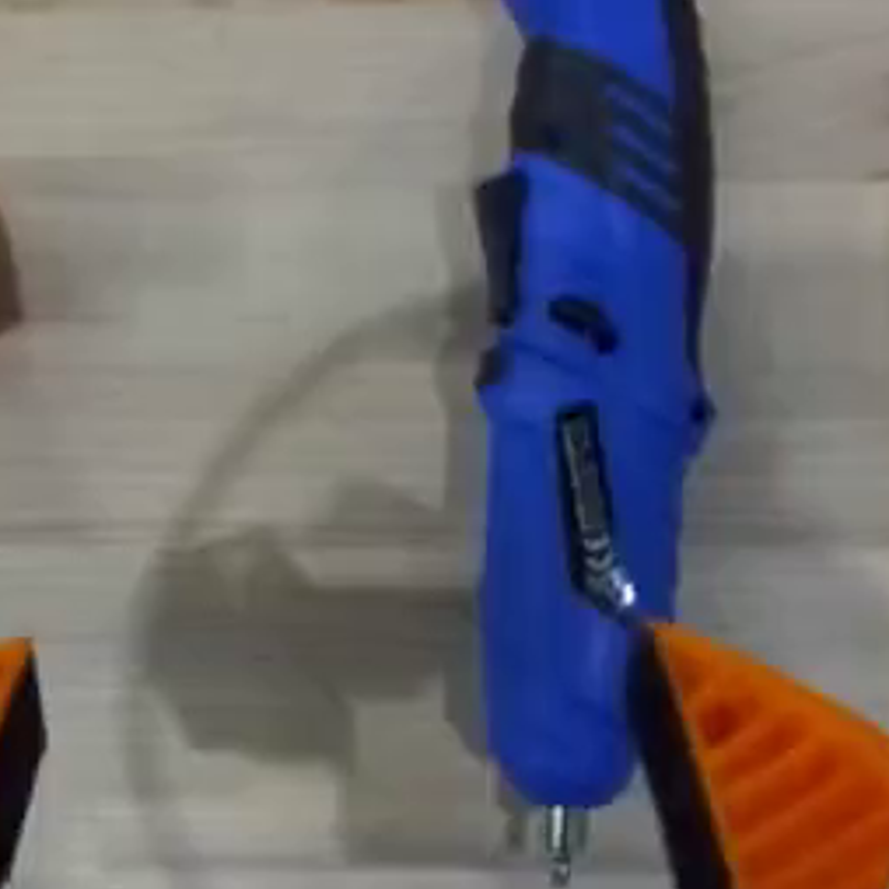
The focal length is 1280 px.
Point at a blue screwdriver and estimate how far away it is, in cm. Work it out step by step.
Location: (596, 197)
Opposite edges: (488, 439), (701, 439)
Apparent size = 701 - 488 = 213 px
Actual size ≈ 5.0 cm
Distance = focal length × actual size / apparent size = 1280 × 5.0 / 213 = 30.0 cm
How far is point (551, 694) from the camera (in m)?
0.298
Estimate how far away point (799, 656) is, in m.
0.335
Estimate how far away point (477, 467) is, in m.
0.335
